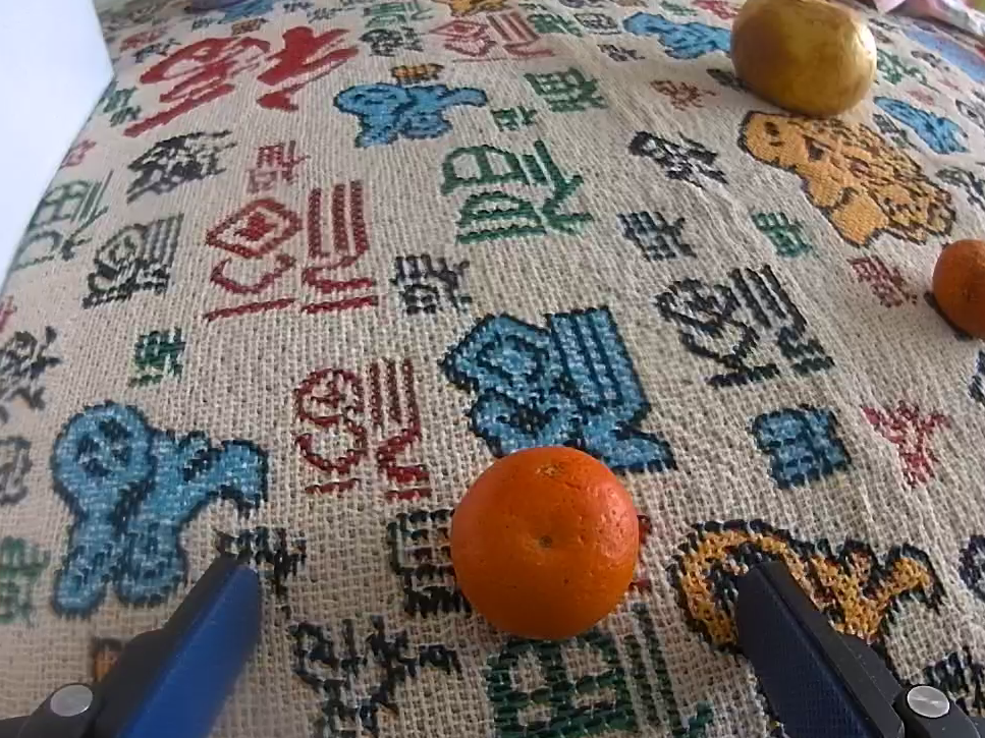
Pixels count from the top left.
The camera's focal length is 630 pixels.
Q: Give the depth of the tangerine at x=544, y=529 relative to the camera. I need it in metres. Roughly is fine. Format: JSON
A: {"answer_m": 0.10}
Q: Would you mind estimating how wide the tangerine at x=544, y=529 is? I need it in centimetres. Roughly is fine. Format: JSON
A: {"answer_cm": 3}
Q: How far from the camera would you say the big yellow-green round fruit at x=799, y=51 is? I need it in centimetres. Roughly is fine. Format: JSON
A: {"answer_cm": 21}
